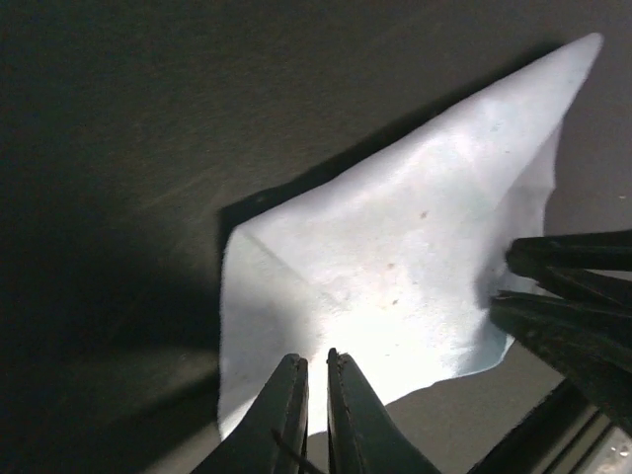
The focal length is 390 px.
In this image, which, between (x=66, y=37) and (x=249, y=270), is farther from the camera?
(x=249, y=270)

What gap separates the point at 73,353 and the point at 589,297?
159 mm

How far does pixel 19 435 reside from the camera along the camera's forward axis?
71mm

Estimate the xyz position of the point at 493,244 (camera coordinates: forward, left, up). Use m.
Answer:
(0.142, -0.065, -0.002)

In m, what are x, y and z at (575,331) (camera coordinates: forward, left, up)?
(0.114, -0.077, -0.027)

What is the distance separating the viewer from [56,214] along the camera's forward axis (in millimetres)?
67

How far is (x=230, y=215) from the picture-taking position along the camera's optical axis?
0.279 ft

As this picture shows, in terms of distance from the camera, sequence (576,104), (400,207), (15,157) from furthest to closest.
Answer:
1. (576,104)
2. (400,207)
3. (15,157)

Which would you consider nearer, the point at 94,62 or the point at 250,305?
the point at 94,62

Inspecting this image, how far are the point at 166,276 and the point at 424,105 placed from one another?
8.3cm

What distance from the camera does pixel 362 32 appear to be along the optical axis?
9.4 cm

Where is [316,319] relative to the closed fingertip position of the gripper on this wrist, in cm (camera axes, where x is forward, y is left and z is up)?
(0.8, 0.1, 1.2)

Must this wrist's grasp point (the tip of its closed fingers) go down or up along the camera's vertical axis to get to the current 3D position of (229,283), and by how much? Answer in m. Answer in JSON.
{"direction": "up", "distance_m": 0.023}

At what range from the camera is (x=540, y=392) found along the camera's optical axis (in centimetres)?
20.0

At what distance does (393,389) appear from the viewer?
5.09 inches

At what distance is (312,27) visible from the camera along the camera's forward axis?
8.7 centimetres

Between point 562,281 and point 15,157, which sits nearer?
point 15,157

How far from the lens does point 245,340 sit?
0.307 feet

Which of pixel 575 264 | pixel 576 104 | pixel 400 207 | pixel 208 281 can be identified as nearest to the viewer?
pixel 208 281

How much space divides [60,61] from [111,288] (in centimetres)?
4.0

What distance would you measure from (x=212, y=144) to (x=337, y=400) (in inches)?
2.18

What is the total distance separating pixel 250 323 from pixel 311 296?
0.057 feet

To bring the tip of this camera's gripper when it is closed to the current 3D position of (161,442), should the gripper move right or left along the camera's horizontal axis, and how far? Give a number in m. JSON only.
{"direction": "left", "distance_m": 0.036}

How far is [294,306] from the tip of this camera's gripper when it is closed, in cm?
1.8

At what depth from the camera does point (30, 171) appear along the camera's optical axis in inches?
2.51

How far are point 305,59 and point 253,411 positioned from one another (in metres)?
0.073

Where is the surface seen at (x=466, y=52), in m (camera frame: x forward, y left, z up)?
(0.116, -0.045, 0.056)
